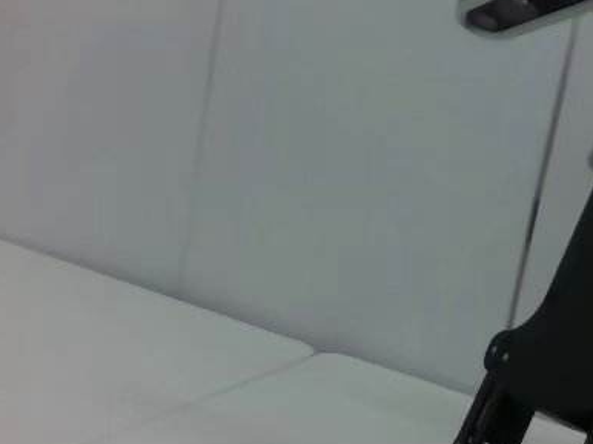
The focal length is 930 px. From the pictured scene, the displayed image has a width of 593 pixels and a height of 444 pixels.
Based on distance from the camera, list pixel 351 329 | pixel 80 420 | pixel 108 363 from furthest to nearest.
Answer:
1. pixel 351 329
2. pixel 108 363
3. pixel 80 420

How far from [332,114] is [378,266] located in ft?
0.52

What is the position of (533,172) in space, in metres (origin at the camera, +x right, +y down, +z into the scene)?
(0.211, -0.044, 0.841)

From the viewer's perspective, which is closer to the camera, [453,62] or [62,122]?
[453,62]

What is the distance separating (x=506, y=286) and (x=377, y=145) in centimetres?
18.1

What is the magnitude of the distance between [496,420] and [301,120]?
56.5 centimetres

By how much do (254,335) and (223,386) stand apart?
16.3cm

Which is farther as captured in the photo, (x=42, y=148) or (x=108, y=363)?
(x=42, y=148)

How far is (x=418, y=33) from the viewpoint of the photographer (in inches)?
34.55

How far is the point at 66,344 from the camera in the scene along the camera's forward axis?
81.9 cm

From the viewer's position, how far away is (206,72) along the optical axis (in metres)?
0.99

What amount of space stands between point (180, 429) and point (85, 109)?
19.41 inches

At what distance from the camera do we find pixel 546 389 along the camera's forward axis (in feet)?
1.26

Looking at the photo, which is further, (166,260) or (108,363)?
(166,260)

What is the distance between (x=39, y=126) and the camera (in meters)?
1.09

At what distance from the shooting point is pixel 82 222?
107.7cm

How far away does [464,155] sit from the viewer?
86.7 centimetres

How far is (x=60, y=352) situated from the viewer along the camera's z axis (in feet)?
2.61

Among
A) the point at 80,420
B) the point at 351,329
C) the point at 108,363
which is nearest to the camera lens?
the point at 80,420

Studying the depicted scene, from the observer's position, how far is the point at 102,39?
1.04 m

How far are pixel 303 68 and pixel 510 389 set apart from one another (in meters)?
0.59

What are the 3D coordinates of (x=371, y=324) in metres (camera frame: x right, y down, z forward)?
(0.074, 0.102, 0.925)

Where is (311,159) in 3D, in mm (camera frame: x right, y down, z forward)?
(15, -64, 940)
